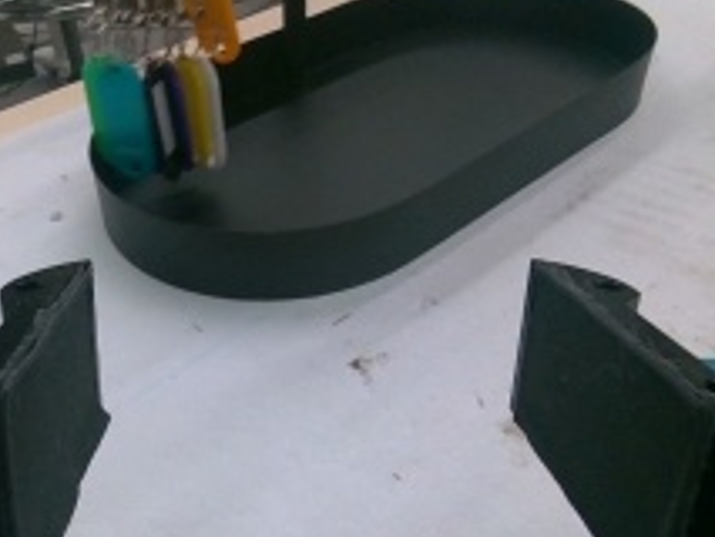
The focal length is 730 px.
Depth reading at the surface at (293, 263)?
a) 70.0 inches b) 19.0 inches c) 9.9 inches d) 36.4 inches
c
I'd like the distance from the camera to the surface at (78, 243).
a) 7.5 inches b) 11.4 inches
b
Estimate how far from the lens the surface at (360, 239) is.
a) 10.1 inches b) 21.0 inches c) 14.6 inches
a
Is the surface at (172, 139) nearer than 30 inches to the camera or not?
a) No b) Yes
b
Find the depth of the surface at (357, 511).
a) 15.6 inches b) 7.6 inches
b
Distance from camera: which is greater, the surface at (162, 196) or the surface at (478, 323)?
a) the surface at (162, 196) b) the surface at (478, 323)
a
